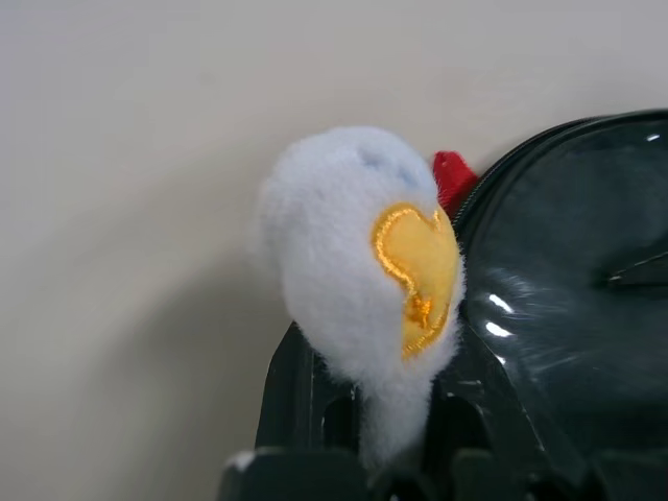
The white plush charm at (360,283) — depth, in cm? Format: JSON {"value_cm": 5.8}
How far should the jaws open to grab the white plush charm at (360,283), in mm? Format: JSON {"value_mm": 30}
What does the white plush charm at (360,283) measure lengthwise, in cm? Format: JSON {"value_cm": 4.9}
